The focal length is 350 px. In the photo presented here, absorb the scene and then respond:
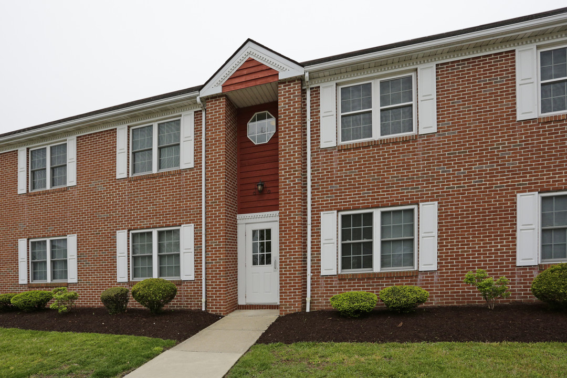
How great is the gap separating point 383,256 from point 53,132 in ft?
35.4

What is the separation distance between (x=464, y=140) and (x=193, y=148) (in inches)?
265

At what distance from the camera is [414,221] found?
776 centimetres

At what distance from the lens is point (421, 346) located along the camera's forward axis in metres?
5.39

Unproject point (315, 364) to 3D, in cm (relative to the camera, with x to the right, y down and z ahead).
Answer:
(47, 258, 517)

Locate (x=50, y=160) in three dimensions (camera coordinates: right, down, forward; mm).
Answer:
(-7761, -934, 11711)

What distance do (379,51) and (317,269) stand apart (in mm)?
5140

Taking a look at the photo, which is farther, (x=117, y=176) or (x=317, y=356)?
(x=117, y=176)

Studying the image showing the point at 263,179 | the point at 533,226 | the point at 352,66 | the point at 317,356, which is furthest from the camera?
the point at 263,179

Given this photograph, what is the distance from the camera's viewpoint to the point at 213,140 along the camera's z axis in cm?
941

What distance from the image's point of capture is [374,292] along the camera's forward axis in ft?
25.6

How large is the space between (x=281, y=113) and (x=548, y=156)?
572 centimetres

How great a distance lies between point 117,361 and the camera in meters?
5.83

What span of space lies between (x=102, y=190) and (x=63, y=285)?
324cm

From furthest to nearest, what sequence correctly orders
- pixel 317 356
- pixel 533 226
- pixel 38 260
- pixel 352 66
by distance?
pixel 38 260 > pixel 352 66 > pixel 533 226 > pixel 317 356

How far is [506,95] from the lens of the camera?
7316 millimetres

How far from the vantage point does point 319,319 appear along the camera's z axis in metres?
7.25

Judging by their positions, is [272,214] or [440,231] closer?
[440,231]

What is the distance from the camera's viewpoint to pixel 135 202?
33.6 ft

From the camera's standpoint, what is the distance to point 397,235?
310 inches

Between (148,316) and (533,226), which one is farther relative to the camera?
(148,316)

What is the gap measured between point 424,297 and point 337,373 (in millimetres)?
2977

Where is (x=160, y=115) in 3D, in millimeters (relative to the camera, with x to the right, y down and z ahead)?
(-3575, -2142, 10227)
